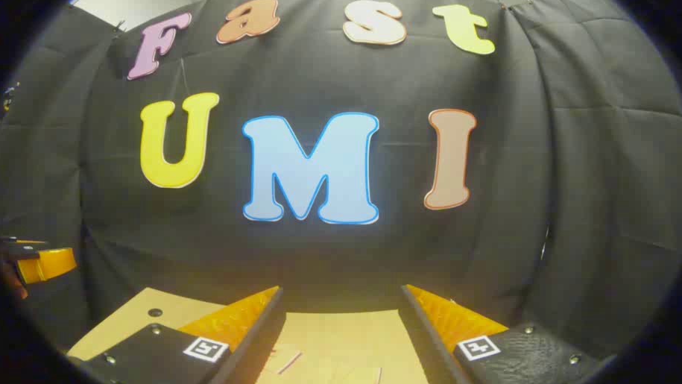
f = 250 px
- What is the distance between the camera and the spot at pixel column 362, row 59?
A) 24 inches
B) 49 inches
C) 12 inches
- A
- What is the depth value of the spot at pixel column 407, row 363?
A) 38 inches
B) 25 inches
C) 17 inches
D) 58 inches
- C
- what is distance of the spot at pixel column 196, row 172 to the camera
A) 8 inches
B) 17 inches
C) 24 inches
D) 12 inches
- C
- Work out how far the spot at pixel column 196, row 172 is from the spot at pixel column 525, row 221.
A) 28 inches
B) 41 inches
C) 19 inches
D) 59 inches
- B
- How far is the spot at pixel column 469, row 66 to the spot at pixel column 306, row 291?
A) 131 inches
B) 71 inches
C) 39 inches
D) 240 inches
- C
